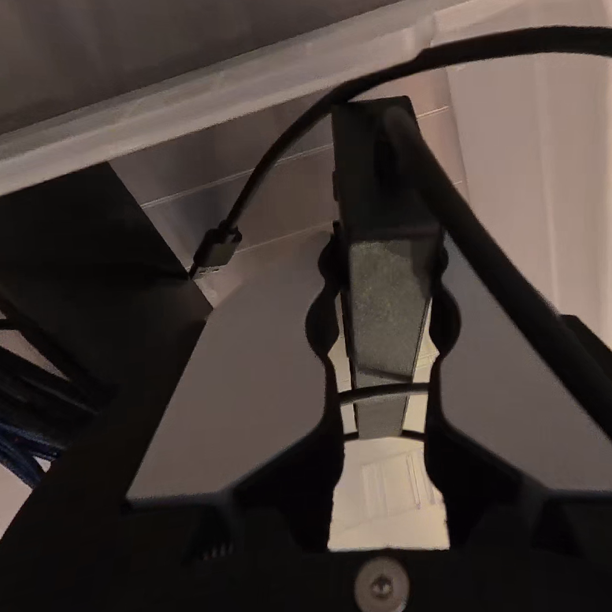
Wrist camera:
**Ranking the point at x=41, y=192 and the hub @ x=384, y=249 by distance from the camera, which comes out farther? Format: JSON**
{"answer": "point at x=41, y=192"}

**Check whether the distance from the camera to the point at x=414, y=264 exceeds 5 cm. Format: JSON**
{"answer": true}

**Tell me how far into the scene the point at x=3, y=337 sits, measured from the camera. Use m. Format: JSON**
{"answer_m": 0.249}

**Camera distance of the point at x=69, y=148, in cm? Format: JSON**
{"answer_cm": 8.5}

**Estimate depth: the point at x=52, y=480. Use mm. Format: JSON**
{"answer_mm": 75}

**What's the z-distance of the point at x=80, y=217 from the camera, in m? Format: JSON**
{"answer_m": 0.165}

